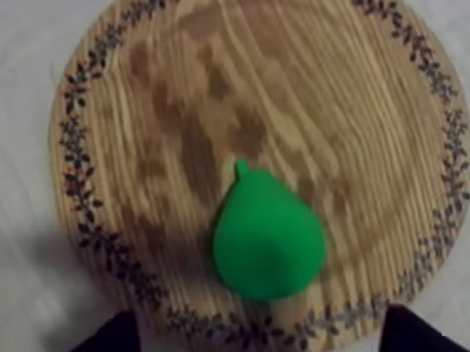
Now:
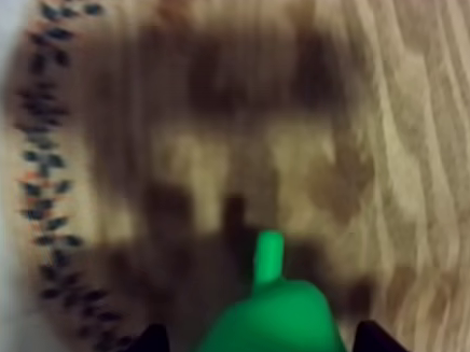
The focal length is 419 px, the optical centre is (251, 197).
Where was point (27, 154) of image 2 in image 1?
[68, 157]
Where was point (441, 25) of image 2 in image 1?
[284, 40]
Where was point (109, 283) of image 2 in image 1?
[122, 225]
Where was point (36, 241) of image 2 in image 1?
[75, 209]
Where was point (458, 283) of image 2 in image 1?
[348, 184]
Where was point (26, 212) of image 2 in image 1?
[69, 192]
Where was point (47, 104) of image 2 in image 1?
[77, 128]
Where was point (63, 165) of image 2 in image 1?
[88, 159]
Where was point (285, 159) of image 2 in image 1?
[212, 131]
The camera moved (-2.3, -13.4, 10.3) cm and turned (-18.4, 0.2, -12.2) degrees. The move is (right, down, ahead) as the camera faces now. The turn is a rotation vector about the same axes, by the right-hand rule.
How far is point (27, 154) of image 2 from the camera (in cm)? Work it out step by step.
Same point in image 1: (68, 157)
Lens distortion: too large to triangulate
Estimated depth ≈ 17.0 cm
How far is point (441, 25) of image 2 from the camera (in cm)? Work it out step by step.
Same point in image 1: (284, 40)
Lens distortion: too large to triangulate
Estimated depth ≈ 16.0 cm
